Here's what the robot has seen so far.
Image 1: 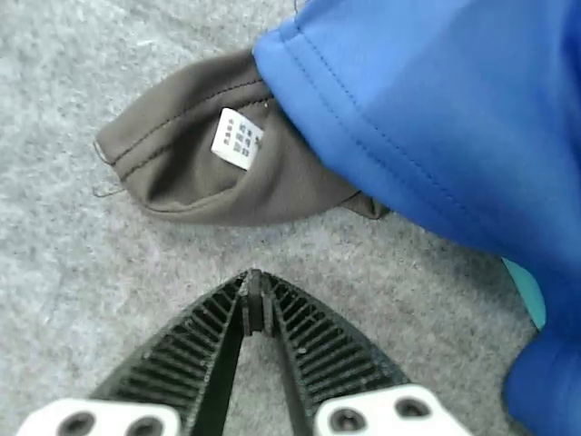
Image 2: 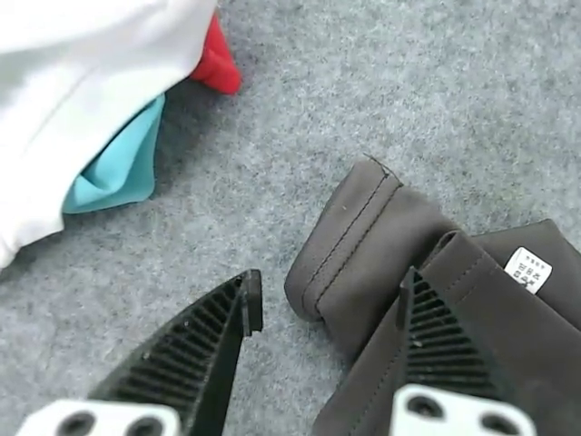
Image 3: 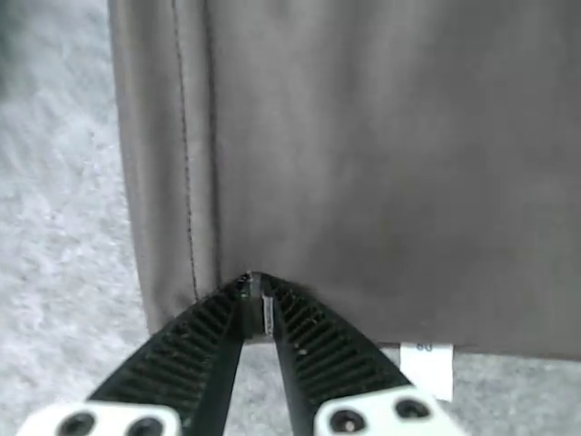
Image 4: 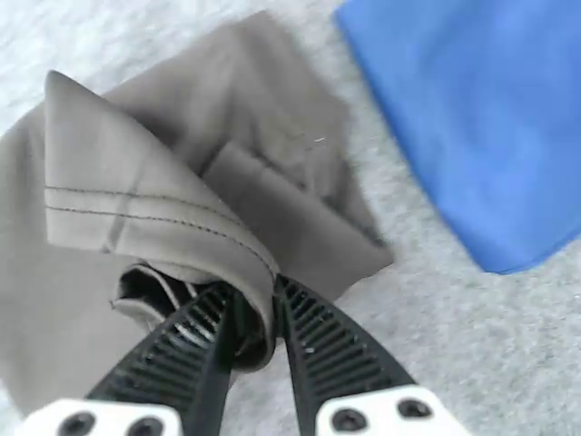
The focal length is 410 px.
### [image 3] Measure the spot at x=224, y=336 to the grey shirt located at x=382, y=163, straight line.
5.8 cm

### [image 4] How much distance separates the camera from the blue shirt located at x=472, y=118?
17.9 cm

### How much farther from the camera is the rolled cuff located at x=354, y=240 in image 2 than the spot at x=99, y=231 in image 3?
3.9 cm

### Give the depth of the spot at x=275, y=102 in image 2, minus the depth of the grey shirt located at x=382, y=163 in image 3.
6.0 cm

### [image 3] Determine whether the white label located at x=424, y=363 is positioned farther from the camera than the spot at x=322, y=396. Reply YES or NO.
YES

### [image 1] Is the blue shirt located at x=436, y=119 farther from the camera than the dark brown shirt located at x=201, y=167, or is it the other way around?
the dark brown shirt

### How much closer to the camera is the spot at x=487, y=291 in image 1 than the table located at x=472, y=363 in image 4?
6.1 cm

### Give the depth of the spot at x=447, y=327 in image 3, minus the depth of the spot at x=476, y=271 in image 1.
-2.2 cm

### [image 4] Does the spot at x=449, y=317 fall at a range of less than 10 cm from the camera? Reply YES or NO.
NO

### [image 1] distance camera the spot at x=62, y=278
13.8 cm

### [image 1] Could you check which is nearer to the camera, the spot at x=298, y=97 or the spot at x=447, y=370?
the spot at x=298, y=97

